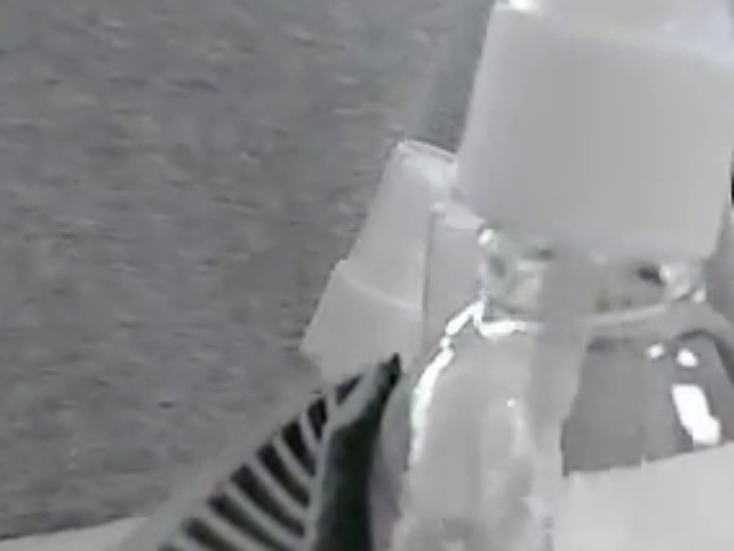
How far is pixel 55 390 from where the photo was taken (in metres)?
0.347

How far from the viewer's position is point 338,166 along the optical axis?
35.7cm

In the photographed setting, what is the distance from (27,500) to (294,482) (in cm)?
27.0

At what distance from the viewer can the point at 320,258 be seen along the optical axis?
365 millimetres

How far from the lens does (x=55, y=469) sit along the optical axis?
1.164 ft

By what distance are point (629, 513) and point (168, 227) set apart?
0.261m

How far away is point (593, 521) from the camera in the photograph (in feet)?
0.317

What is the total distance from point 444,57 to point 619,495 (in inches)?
10.95

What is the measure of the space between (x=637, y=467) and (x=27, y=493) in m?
0.286

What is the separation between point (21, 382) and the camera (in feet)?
1.128

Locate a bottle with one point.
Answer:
[596,354]

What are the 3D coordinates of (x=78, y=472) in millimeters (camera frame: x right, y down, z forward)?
(-81, 55, 357)

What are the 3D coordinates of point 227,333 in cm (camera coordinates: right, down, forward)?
(-4.1, 1.7, 36.0)

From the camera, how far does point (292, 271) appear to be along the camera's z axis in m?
0.362

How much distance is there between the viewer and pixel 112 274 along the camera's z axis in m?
0.342
